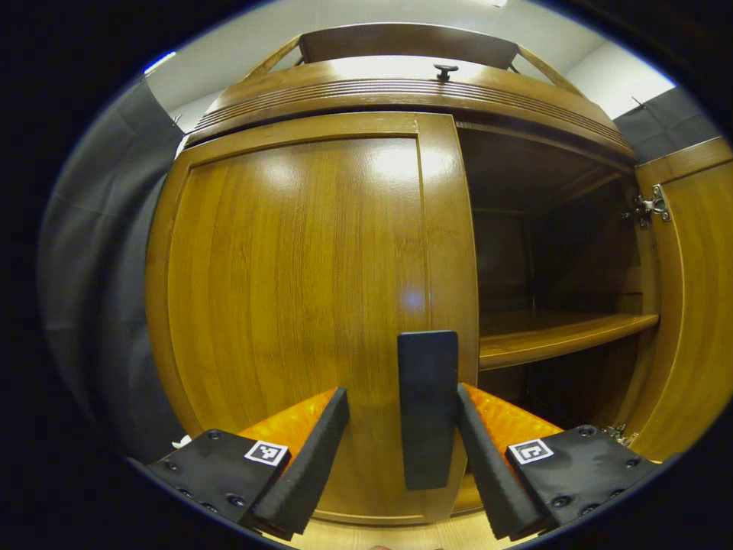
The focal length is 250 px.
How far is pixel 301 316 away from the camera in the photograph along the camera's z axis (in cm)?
15.4

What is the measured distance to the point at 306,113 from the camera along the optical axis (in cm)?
17.2

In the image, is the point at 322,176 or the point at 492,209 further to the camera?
the point at 492,209

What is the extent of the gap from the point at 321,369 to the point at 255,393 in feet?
0.208

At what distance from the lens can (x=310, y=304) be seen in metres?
0.154

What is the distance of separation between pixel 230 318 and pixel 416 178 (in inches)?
6.97

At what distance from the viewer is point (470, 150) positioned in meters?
0.217

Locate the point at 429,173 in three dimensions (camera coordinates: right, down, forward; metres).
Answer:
(0.043, -0.084, 0.157)

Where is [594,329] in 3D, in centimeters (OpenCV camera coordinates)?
(24.5, 6.8, 17.2)

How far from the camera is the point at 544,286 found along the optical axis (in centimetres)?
43.4

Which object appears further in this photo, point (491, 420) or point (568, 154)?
point (568, 154)

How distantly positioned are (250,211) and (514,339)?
0.886ft

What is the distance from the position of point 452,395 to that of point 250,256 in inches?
6.55

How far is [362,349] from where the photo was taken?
15.0 cm

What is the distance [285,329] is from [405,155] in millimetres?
165

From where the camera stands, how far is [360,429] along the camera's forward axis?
14.5 centimetres

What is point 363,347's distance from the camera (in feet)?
0.493

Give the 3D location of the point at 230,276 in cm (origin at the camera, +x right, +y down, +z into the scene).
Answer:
(-10.0, 0.1, 16.0)

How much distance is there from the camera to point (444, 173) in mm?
157

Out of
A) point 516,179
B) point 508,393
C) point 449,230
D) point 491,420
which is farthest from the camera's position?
point 508,393

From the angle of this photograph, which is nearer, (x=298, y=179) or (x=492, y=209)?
(x=298, y=179)

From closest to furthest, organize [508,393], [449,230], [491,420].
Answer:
[491,420]
[449,230]
[508,393]

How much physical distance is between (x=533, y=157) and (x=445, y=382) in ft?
0.948
